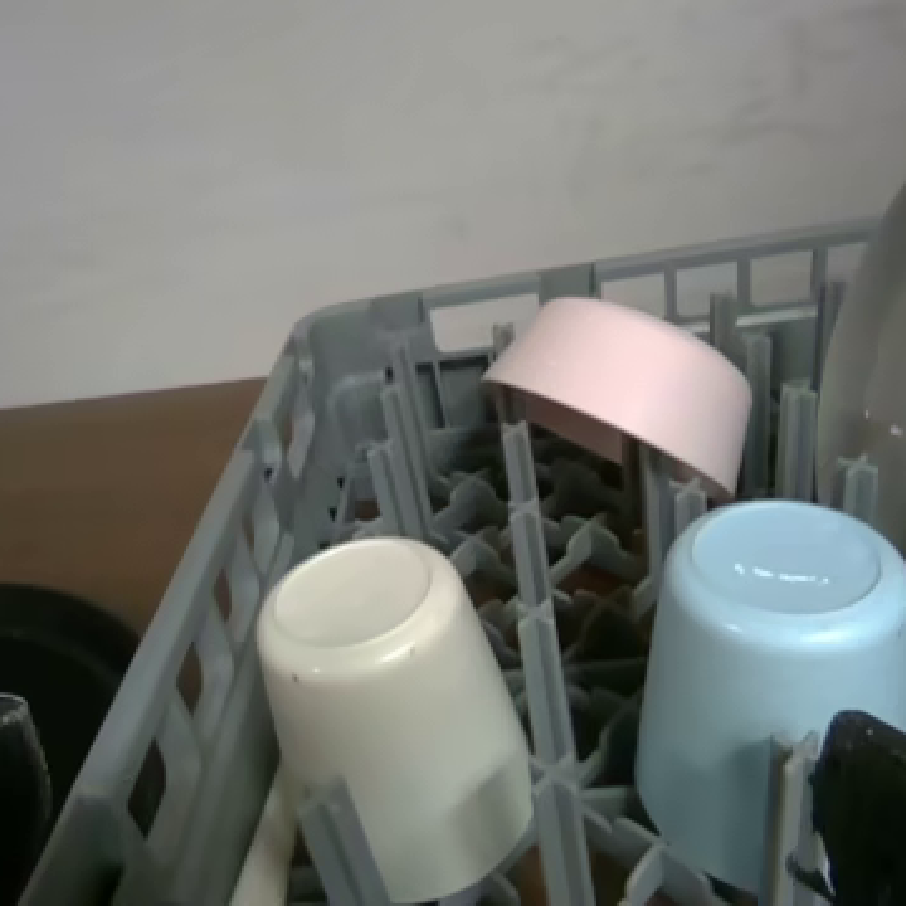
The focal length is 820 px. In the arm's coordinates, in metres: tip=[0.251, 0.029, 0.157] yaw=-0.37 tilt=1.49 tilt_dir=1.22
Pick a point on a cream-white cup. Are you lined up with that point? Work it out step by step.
Cream-white cup: at (381, 675)
Where the gripper would land if lowered vertically: below the picture
Offset right in the picture ≈ -0.024 m
Offset up in the picture ≈ 0.082 m
Picture right, in the arm's axes = (cos(yaw), sin(yaw)) = (cos(-0.37), sin(-0.37)) = (0.932, -0.362)
Picture up, in the arm's axes = (-sin(yaw), cos(yaw)) = (0.362, 0.932)
Move = offset right × picture right + offset up × picture up = -0.024 × (0.932, -0.362) + 0.082 × (0.362, 0.932) = (0.007, 0.085) m
Target = tip + move = (0.251, 0.029) + (0.007, 0.085) = (0.258, 0.114) m
Distance to move = √(0.007² + 0.085²) = 0.085 m
Lined up (within 0.02 m)? 0.085 ≥ 0.02, so no
